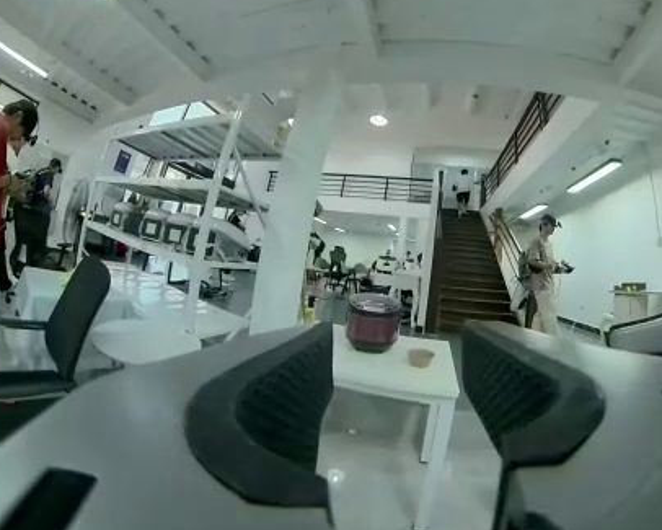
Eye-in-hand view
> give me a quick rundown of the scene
It's a bright indoor workspace with white walls, metal shelving on the left and a dark staircase at the back. A white table in front of the gripper holds a dark reddish round pot-like appliance and a small tan object. A few people are standing or walking around the room.
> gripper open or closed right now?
The gripper is open, with a clear gap between its two black fingers.
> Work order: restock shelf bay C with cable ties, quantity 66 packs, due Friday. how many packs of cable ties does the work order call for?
The work order calls for 66 packs of cable ties.
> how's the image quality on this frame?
It's bright enough but a bit soft and hazy, with obvious wide-angle distortion.
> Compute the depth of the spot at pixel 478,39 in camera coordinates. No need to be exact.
1.1m.
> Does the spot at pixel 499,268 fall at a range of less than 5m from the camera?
Yes.
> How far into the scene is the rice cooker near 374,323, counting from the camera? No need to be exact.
1.0m.
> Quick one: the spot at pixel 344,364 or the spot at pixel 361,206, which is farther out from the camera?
The spot at pixel 361,206.
